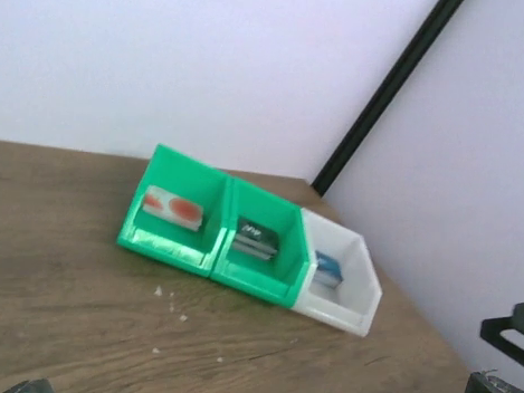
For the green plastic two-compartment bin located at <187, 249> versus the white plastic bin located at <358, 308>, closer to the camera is the green plastic two-compartment bin.
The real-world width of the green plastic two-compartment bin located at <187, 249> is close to 0.12 meters.
